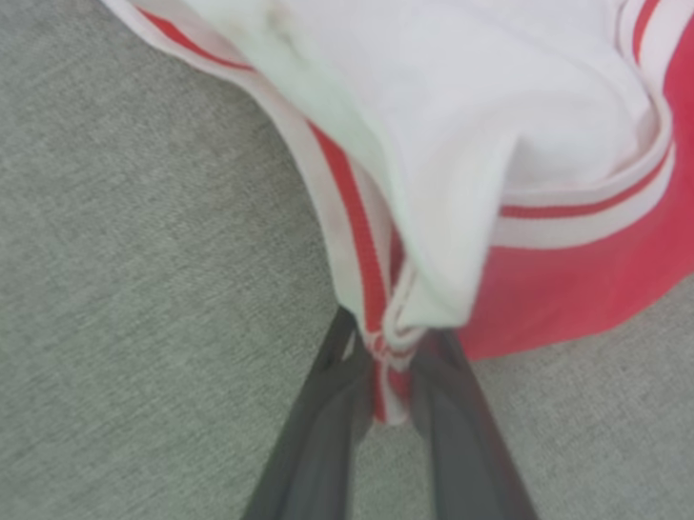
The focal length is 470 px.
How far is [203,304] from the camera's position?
12.3cm

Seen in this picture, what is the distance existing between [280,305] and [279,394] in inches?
0.94

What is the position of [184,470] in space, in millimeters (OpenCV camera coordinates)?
(-42, 55, 126)

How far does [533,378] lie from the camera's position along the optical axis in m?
0.128

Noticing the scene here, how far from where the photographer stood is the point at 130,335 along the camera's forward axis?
0.406 ft

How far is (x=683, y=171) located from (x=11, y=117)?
6.90 inches

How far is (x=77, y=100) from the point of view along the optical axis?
0.122m

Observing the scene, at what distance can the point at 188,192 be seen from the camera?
0.122m

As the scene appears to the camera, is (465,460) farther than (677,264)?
No

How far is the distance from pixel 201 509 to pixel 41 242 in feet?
0.260

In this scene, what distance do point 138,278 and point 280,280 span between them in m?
0.035

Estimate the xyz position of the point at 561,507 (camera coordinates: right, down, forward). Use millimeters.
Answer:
(65, 76, 132)

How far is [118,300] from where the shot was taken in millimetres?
123

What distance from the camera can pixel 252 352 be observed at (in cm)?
12.4

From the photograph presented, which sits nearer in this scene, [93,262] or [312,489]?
[312,489]

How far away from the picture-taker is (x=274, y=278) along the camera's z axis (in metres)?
0.123

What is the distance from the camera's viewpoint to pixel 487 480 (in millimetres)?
59

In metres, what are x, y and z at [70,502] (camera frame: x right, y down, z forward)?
(-0.071, 0.062, 0.125)

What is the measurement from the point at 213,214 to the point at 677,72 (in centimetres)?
13.1

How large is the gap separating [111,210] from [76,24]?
4.7 centimetres
